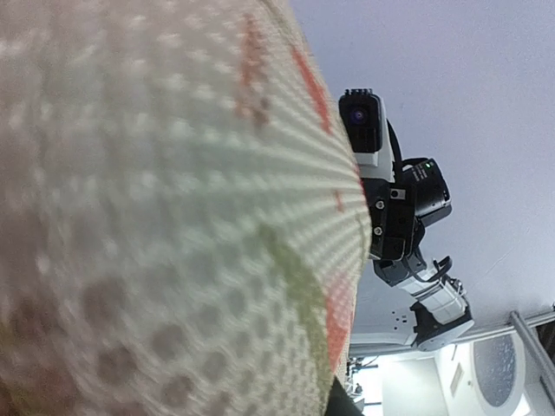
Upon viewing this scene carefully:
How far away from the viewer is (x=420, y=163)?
299 mm

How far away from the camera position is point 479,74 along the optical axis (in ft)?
1.531

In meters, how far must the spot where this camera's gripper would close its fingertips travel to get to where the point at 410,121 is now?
0.567

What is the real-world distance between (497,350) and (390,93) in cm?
331.7

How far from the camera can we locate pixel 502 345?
84.87 inches

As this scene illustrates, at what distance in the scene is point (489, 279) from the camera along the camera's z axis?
1.970ft

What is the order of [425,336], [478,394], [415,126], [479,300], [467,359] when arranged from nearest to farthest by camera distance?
[425,336], [415,126], [479,300], [478,394], [467,359]

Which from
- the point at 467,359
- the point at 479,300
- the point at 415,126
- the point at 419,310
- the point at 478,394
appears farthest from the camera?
the point at 467,359

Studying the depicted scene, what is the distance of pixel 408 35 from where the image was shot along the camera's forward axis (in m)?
0.478

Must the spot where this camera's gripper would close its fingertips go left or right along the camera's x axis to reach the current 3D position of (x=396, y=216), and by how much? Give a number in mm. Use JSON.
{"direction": "right", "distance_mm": 109}

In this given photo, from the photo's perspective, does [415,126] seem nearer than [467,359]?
Yes

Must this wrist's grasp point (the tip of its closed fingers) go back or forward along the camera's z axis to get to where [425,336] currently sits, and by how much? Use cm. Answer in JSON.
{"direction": "forward", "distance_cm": 34.8}

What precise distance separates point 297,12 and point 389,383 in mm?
5274

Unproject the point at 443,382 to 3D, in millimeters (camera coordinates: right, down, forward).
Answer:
(2768, 2864, 3575)

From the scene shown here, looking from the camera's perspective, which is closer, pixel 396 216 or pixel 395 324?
pixel 396 216

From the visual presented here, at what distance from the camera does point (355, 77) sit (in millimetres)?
529

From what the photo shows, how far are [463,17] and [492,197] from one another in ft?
1.301

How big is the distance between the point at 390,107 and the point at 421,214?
31.3 cm

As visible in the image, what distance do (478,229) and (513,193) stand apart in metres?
0.123

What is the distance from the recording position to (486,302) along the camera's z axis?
62.1cm

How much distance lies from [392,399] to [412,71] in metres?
4.990

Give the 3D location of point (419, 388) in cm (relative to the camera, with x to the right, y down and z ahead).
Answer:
(243.4, 302.8, 376.8)

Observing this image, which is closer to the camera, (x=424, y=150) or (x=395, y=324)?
(x=395, y=324)

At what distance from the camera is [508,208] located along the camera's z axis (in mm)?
537

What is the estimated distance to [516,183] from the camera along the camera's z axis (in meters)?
0.514

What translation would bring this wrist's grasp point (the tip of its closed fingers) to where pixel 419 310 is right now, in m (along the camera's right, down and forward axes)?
(0.279, 0.147, 0.388)

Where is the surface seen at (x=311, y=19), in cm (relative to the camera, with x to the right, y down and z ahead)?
(8.2, -36.3, 50.4)
